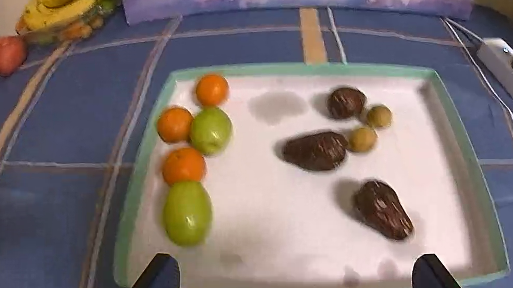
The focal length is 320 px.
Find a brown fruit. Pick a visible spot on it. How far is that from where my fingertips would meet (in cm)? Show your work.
Where the fingertips would meet: at (296, 258), depth ≈ 12.9 cm
Brown fruit: at (319, 152), depth ≈ 26.3 cm
Ahead = object depth - fingertip depth = 26.3 - 12.9 = 13.4 cm
Right of the fingertips ≈ 2.0 cm
Down from the fingertips ≈ -5.1 cm
Total distance = √(ahead² + right² + down²) = √(13.4² + 2.0² + (-5.1)²) = 14.5 cm
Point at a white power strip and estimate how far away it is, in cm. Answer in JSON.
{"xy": [493, 53], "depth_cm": 36.8}
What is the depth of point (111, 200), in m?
0.27
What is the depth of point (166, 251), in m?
0.24
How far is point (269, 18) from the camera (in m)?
0.44
